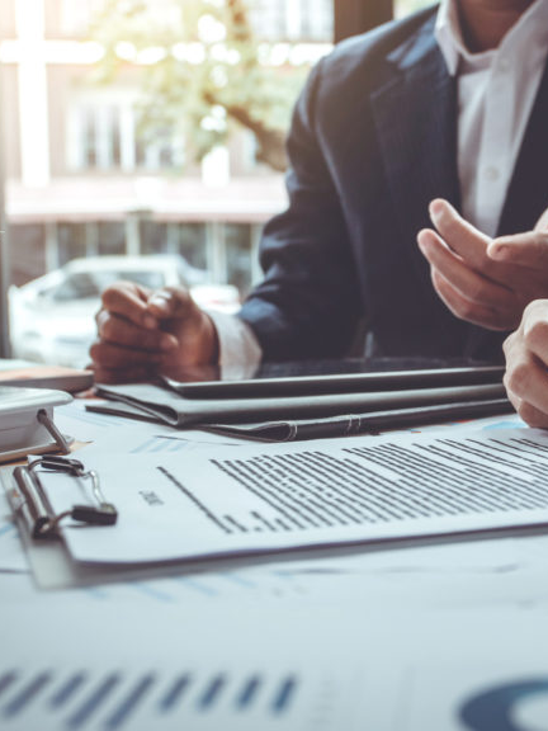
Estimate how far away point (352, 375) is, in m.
0.931
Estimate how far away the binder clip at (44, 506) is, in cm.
51.4
